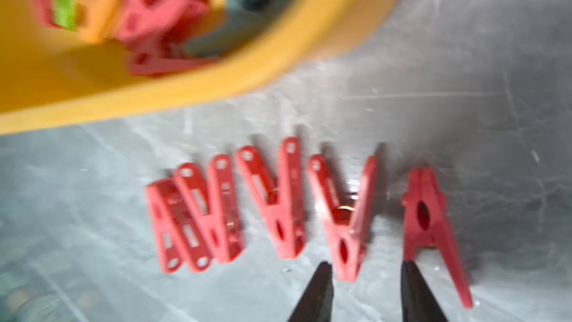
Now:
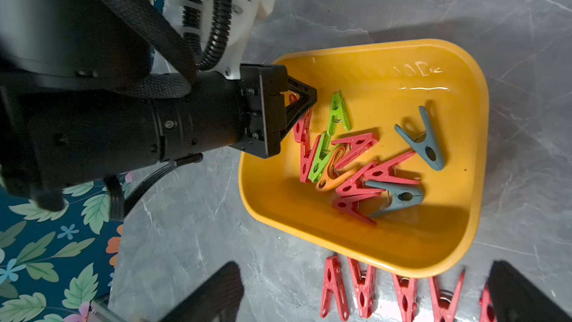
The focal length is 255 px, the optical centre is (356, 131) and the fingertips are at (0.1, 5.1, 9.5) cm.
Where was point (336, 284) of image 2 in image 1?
[174, 222]
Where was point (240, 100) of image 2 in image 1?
out of view
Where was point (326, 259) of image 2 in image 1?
[148, 187]
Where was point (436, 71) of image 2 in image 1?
out of view
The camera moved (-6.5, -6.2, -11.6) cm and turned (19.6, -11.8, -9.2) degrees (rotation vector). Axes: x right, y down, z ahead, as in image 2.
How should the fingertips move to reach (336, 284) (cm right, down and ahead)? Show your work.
In image 1: (174, 222)
Lens distortion: small
Without the rotation = (174, 222) rotated by (-19.6, 11.8, 9.2) degrees = (202, 287)
Shift in x = 202 − 336 = -134 px
Pixels from centre = 202 − 356 = -154 px
Depth = (focal length × move right − pixels from centre × move ahead) ÷ shift = (255 × (-6.5) − (-154) × (-11.6)) ÷ (-134) = (-1657.5 − 1786.4) ÷ (-134) = -3443.9 ÷ (-134) = 25.7 cm
Right of the camera ≈ -2.0 cm
Down from the camera ≈ 14.4 cm
Offset = (right, down, depth) − fingertips = (-2.0, 14.4, 25.7) − (0.1, 5.1, 9.5) = (-2.1, 9.3, 16.2) cm
Between the fingers? no
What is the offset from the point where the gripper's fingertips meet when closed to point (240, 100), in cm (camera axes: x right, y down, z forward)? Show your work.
In image 1: out of view, so can't triangulate
Depth ≈ 18.3 cm
Right of the camera = (x − centre x) × depth ÷ focal length = (240 − 356) × 18.3 ÷ 255 = -8.3 cm
Down from the camera = (y − centre y) × depth ÷ focal length = (100 − 131) × 18.3 ÷ 255 = -2.2 cm
Offset = (right, down, depth) − fingertips = (-8.3, -2.2, 18.3) − (0.1, 5.1, 9.5) = (-8.4, -7.3, 8.8) cm
Between the fingers? no
